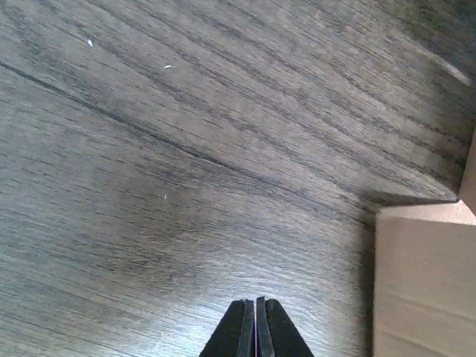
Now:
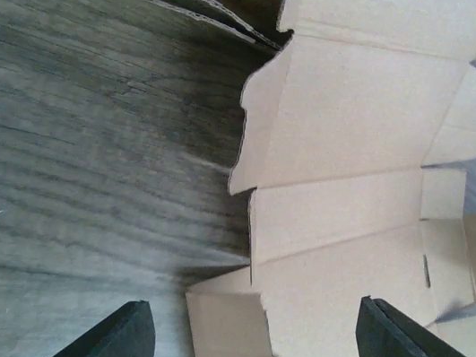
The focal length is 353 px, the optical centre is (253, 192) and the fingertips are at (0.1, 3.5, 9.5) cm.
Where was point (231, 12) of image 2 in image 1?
out of view
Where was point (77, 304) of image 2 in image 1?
[243, 208]
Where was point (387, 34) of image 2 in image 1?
out of view
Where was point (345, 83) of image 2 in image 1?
out of view
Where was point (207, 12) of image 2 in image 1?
out of view
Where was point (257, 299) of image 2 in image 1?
out of view
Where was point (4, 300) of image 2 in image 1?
[163, 183]
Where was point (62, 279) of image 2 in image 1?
[229, 172]
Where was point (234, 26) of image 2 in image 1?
out of view
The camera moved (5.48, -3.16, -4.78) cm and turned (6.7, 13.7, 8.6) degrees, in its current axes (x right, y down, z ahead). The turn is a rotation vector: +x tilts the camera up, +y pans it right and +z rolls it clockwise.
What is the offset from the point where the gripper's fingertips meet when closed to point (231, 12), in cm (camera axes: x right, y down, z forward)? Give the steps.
In image 1: out of view, so can't triangulate
Depth ≈ 20.6 cm
Right of the camera = (x − centre x) × depth / focal length = (231 − 253) × 20.6 / 353 = -1.3 cm
Down from the camera = (y − centre y) × depth / focal length = (12 − 192) × 20.6 / 353 = -10.5 cm
Offset = (right, down, depth) − fingertips = (-1.3, -10.5, 20.6) − (0.1, 3.5, 9.5) = (-1.4, -14.0, 11.1) cm
Is that point where the fingertips would close? no
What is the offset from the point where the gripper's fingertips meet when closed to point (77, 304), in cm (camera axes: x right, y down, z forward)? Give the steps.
In image 1: (243, 208)
Lens distortion: small
Without the rotation = (243, 208) rotated by (-6.7, -13.7, -8.6) degrees = (162, 259)
Shift in x = 162 − 77 = 85 px
Pixels from centre = 162 − 253 = -91 px
Depth = (focal length × move right − pixels from centre × move ahead) / shift = (353 × 5.48 − (-91) × (-4.78)) / 85 = (1934.44 − 434.98) / 85 = 1499.46 / 85 = 17.6 cm
Right of the camera ≈ -8.9 cm
Down from the camera ≈ 5.7 cm
Offset = (right, down, depth) − fingertips = (-8.9, 5.7, 17.6) − (0.1, 3.5, 9.5) = (-9.0, 2.2, 8.1) cm
Is that point where the fingertips would close? no
